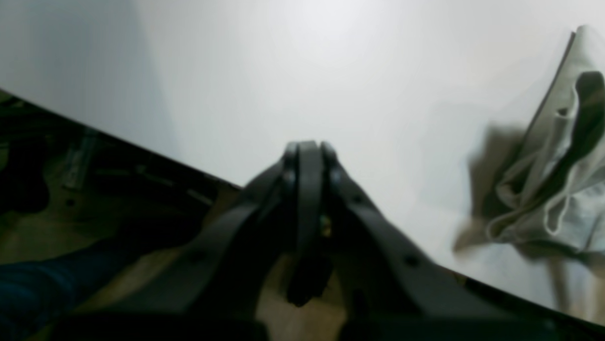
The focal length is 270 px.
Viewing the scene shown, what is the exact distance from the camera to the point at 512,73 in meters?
0.21

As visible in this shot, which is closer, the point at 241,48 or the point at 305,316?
the point at 241,48

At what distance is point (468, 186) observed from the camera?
8.74 inches

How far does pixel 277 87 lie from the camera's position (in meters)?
0.19

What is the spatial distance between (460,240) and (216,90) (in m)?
0.23

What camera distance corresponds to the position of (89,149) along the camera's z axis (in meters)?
0.85

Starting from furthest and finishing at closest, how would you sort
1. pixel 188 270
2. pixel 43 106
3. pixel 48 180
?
1. pixel 48 180
2. pixel 43 106
3. pixel 188 270

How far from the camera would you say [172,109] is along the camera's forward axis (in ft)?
0.59

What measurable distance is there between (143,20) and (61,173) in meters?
0.97

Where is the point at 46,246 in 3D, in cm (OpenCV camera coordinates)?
(-86.0, 25.6, 89.0)

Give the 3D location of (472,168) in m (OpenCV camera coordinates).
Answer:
(0.140, -0.002, 0.220)

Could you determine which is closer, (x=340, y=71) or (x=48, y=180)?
(x=340, y=71)

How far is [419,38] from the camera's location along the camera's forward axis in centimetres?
19.6

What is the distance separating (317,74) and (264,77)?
3.7 centimetres

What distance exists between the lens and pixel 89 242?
0.91 meters

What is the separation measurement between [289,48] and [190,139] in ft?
0.30

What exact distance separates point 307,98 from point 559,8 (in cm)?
21.4

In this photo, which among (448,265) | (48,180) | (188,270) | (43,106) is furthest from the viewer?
(48,180)

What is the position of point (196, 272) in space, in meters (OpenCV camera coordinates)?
(-0.024, 0.023, 0.060)

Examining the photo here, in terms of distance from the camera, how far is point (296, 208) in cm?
9.9

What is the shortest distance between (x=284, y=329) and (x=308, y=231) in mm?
1194

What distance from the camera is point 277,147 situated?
194 mm
